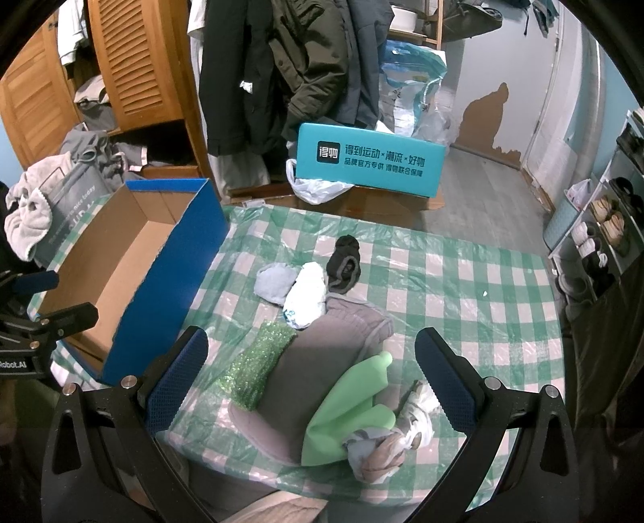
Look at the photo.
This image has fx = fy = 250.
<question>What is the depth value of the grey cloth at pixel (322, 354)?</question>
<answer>about 9.7 in</answer>
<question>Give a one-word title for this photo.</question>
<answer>Laundry</answer>
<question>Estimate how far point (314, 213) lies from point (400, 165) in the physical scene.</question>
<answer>about 10.3 in</answer>
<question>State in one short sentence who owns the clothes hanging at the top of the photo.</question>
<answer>The photo doesn't show who owns the hanging clothes, so I can't tell.</answer>
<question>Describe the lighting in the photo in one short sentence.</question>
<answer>The scene is evenly lit with soft, fairly muted light.</answer>
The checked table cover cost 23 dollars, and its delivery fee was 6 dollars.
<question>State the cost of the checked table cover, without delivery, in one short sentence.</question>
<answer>The checked table cover cost 23 dollars.</answer>
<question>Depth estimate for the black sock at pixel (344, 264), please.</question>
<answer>about 12.6 in</answer>
